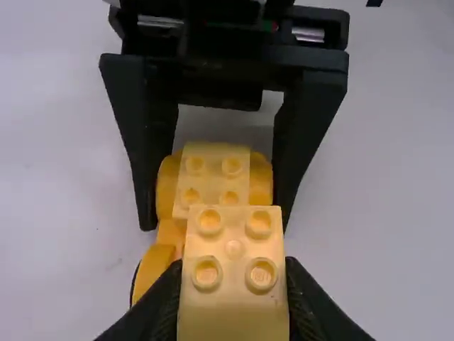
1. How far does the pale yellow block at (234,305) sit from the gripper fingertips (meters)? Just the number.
0.016
